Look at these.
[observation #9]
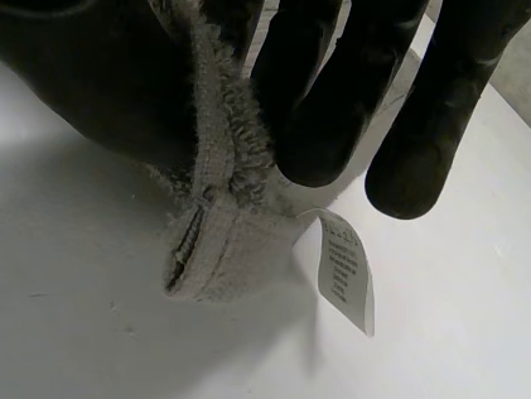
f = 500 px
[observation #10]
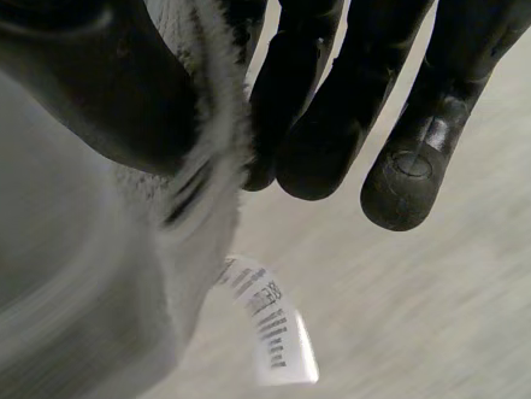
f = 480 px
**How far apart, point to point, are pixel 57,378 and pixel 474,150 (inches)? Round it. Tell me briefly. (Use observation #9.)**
approx 15 inches

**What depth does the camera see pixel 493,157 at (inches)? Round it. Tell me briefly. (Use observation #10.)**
22 inches.

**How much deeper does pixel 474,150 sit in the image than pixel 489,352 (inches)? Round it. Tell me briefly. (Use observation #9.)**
Estimated 7 inches.

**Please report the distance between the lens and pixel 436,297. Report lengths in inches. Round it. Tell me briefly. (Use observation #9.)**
I'd estimate 9 inches.

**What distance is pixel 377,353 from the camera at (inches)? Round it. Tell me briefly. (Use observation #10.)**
Looks like 22 inches.

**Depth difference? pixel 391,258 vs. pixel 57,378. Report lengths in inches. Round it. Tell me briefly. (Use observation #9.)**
Something like 5 inches.

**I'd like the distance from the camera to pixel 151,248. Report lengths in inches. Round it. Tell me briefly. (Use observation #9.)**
About 6 inches.

